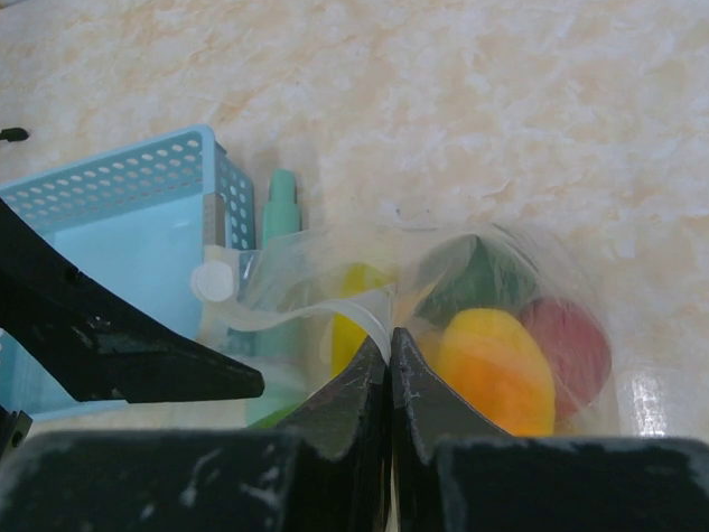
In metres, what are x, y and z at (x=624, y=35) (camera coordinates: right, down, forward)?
(0.223, -0.191, 0.378)

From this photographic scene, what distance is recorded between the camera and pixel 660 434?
0.294m

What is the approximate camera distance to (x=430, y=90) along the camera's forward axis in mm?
428

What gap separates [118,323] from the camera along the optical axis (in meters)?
0.175

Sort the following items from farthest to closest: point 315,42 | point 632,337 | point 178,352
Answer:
point 315,42 → point 632,337 → point 178,352

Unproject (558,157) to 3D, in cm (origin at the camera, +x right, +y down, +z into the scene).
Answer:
(16.1, -8.6, 36.9)

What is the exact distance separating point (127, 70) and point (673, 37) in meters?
0.559

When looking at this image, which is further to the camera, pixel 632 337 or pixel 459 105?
pixel 459 105

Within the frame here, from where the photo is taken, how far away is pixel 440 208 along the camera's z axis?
0.393 m

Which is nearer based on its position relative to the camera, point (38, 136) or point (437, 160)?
point (437, 160)

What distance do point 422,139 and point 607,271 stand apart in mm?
188

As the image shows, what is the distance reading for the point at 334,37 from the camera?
1.591 feet

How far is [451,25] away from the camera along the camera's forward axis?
44.0 cm

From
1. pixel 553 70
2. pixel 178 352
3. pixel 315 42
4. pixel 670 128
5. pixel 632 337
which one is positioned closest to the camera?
pixel 178 352

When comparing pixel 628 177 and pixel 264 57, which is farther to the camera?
pixel 264 57

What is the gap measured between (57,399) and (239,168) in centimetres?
27.7

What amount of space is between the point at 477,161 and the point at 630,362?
0.631 feet

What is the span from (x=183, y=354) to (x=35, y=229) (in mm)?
440

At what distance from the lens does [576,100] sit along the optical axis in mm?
377

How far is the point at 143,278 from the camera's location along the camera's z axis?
1.578 ft

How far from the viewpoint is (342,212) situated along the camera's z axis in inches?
16.73

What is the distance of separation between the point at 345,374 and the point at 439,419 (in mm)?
31

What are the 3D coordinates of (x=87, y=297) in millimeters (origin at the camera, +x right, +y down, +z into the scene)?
(-89, 11, 172)
